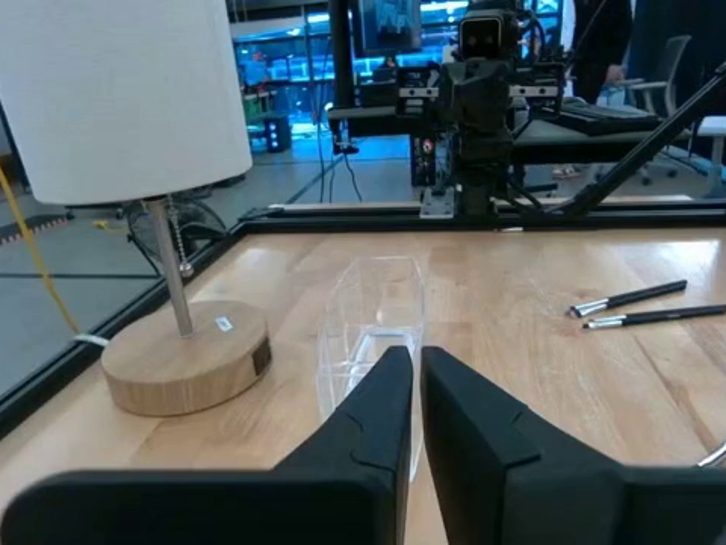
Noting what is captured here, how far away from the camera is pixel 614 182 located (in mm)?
674

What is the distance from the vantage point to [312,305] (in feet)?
1.783

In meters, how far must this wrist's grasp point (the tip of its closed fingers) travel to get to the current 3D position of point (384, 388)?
0.029

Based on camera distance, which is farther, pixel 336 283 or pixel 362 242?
pixel 362 242

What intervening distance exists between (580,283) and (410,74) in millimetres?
301

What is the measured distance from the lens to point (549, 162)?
1.018m

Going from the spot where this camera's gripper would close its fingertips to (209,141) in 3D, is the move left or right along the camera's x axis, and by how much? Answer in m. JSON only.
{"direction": "left", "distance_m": 0.112}

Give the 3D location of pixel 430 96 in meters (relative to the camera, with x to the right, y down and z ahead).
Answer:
(0.076, -0.200, 0.556)

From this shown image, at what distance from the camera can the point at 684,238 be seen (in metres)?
0.628

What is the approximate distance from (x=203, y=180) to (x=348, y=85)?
94.9 cm

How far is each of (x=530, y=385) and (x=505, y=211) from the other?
1.336 ft

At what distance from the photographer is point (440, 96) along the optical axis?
1.727ft

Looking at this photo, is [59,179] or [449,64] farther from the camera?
[449,64]

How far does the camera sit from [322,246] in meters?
0.717

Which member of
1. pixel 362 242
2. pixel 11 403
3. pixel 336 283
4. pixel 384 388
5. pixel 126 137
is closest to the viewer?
pixel 384 388

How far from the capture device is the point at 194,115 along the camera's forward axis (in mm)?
316

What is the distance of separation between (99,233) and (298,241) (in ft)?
12.490

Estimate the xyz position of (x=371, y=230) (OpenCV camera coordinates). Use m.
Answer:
(0.013, -0.064, 0.758)

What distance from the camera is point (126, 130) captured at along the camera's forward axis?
297mm

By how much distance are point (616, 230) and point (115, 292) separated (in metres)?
2.808

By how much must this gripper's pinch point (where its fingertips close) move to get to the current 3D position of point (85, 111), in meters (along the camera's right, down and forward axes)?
(-0.175, -0.116, 0.180)

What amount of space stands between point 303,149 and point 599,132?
390.8 cm

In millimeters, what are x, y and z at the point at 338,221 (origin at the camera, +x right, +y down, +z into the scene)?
(-39, -79, 769)

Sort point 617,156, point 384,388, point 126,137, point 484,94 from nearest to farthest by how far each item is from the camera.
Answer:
point 384,388 → point 126,137 → point 484,94 → point 617,156

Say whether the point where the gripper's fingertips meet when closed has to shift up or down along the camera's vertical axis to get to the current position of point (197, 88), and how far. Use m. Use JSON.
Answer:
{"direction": "up", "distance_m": 0.138}

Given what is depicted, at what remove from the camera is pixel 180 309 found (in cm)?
41.4

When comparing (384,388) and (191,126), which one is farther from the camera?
(191,126)
